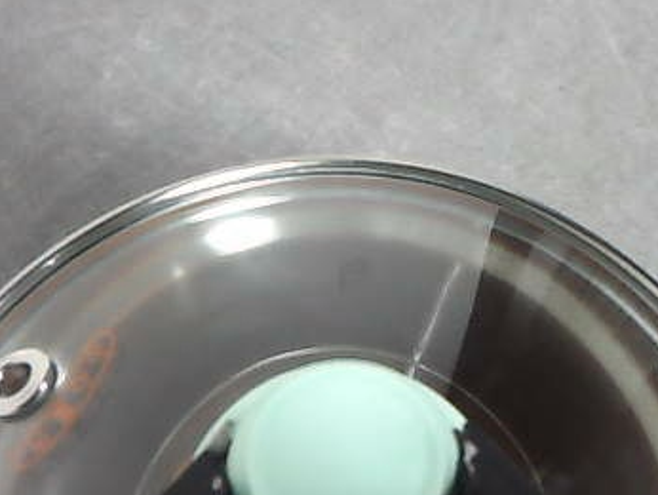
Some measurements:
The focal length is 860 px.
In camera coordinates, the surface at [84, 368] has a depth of 171 mm.
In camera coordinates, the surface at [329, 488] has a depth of 110 mm.
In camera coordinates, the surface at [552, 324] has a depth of 178 mm.
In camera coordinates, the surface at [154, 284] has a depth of 180 mm.
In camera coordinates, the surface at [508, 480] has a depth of 102 mm.
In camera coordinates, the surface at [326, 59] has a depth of 385 mm.
